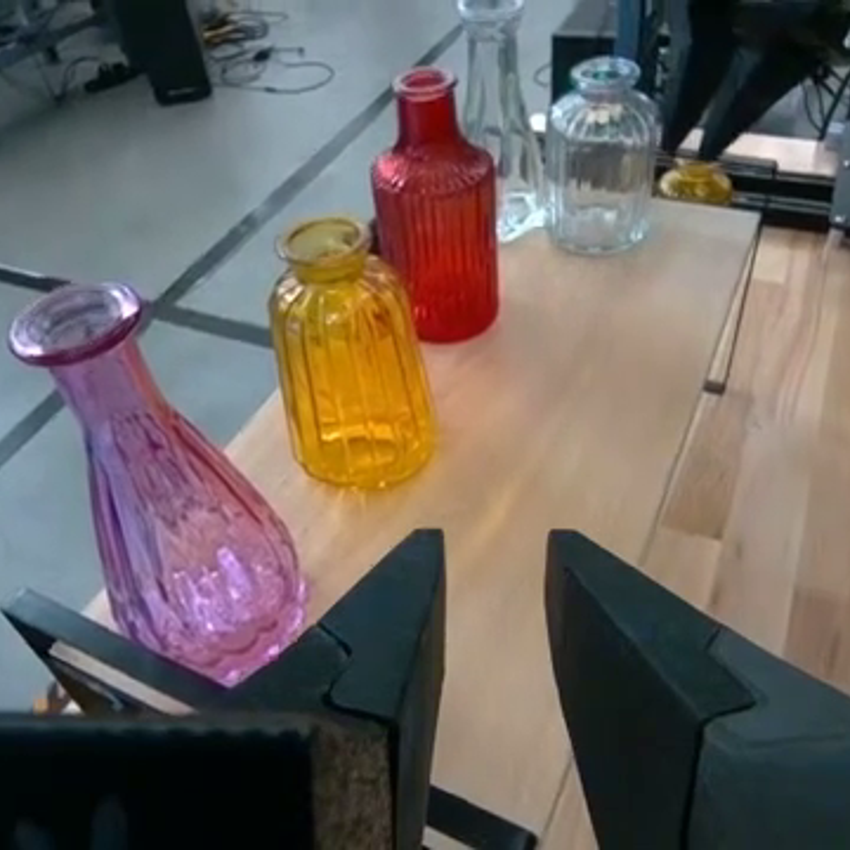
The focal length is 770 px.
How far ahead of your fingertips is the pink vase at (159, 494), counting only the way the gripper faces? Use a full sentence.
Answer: For the fingertips to be even with the pink vase at (159, 494), the arm must advance 11.2 cm.
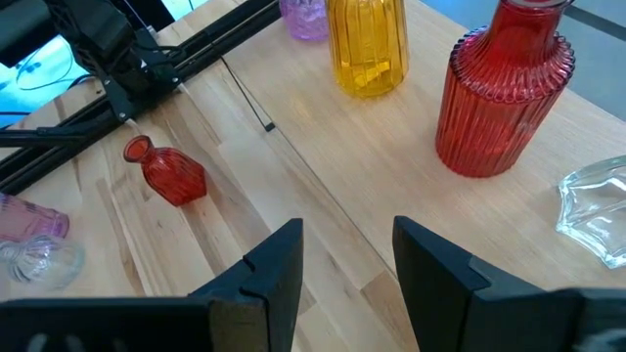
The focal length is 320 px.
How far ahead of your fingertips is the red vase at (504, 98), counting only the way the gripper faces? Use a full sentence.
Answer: For the fingertips to be even with the red vase at (504, 98), the arm must advance 6.9 cm.
